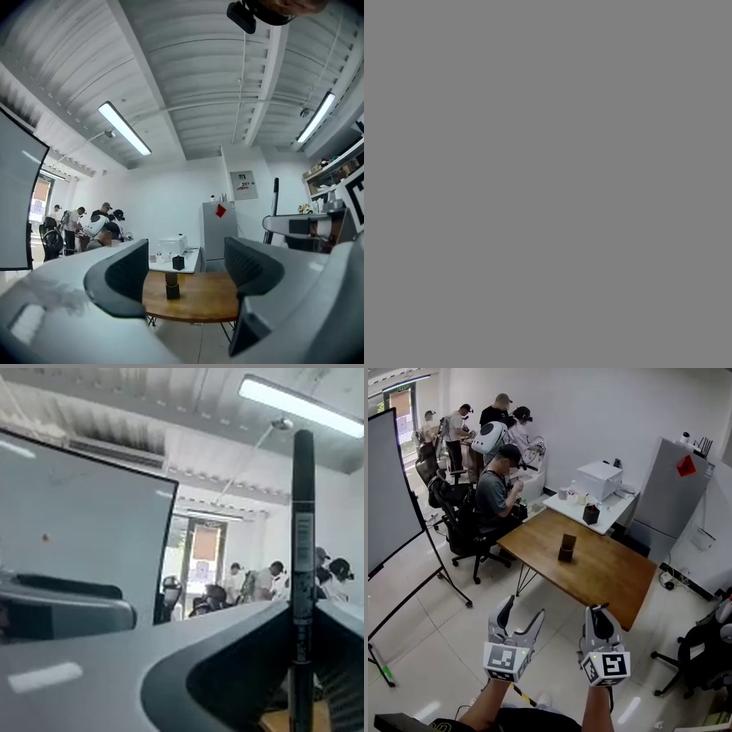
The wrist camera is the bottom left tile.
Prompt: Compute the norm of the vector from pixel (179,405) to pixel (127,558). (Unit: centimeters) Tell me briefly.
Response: distance from pixel (179,405) to pixel (127,558) is roughly 181.4 centimeters

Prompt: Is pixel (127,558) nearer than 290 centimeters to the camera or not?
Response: yep

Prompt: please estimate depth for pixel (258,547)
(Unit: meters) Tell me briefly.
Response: The distance between the lens and pixel (258,547) is 5.151 meters.

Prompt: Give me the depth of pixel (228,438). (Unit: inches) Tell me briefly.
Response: Relative to the camera, pixel (228,438) sits at a depth of 92.5 inches.

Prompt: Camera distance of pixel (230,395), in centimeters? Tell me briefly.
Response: The camera sees pixel (230,395) at a depth of 190.7 centimeters.

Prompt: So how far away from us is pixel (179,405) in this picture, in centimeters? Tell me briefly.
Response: Measured from the camera, pixel (179,405) is 227.3 centimeters away.

